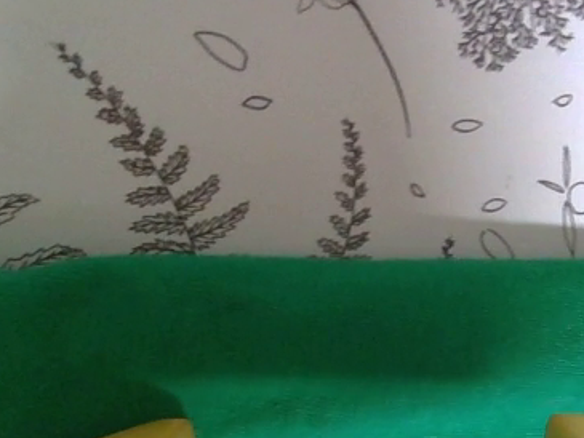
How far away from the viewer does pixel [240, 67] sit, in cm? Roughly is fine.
10 centimetres
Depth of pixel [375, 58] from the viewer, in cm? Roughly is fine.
10 centimetres
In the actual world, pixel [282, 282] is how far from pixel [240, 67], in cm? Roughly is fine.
3 centimetres
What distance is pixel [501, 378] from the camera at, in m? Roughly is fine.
0.11 metres
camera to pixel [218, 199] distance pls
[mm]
97 millimetres
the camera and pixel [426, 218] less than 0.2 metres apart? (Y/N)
Y
